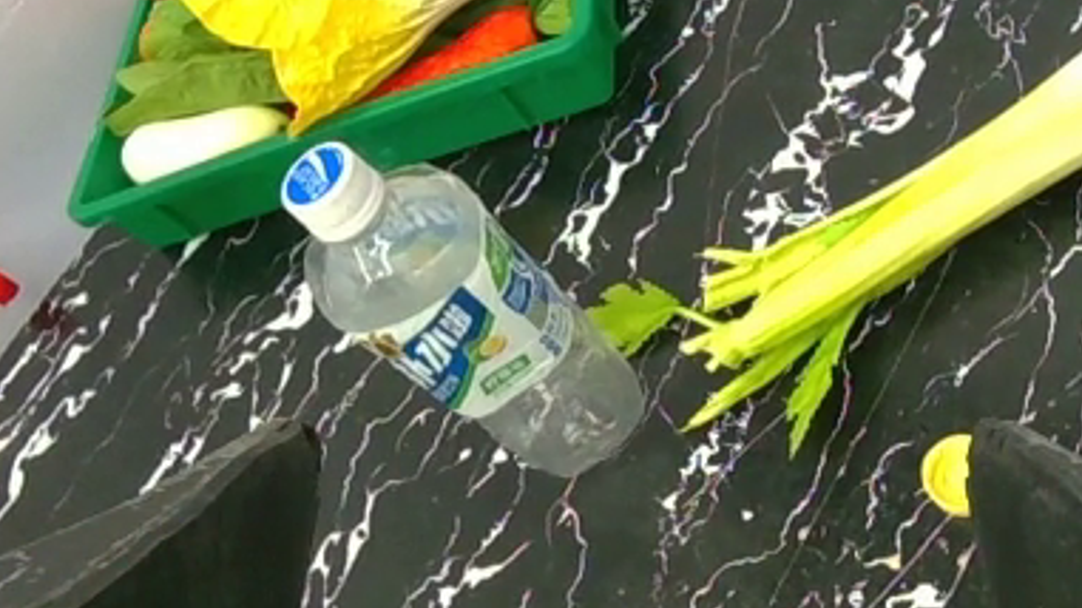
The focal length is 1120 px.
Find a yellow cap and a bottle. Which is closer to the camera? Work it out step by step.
Yellow cap: pixel (944, 467), depth ≈ 43.6 cm
Bottle: pixel (413, 268), depth ≈ 39.2 cm
Comparison: 39.2 < 43.6
Closer: bottle
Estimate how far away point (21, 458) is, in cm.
69.8
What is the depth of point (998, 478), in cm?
13.7
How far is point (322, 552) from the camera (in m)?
0.56
